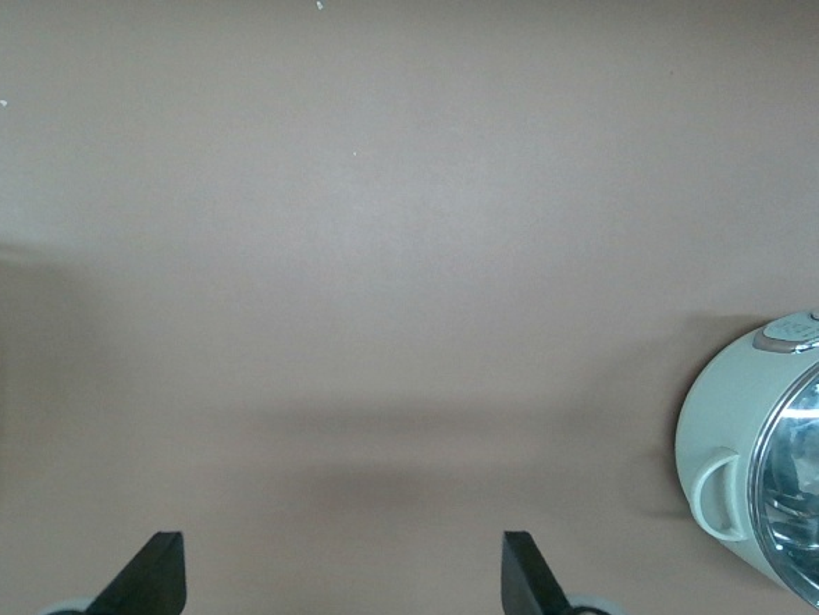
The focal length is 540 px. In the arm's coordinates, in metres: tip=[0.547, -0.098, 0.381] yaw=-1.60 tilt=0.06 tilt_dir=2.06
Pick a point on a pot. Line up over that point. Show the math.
Pot: pixel (752, 468)
Where the gripper would land: (389, 355)
Offset right in the image: about 0.292 m
Offset up in the image: about -0.075 m
Image right, in the arm's axes = (cos(yaw), sin(yaw)) = (cos(-1.60), sin(-1.60)) = (-0.029, -1.000)
Image up, in the arm's axes = (-sin(yaw), cos(yaw)) = (1.000, -0.029)
Move = offset right * image right + offset up * image up = 0.292 * (-0.029, -1.000) + (-0.075) * (1.000, -0.029) = (-0.083, -0.290) m
New position = tip + move = (0.547, -0.098) + (-0.083, -0.290) = (0.464, -0.388) m
Length of the move = sqrt((-0.083)^2 + (-0.290)^2) = 0.302 m
Already lined up (within 0.02 m)? 0.302 >= 0.02, so no
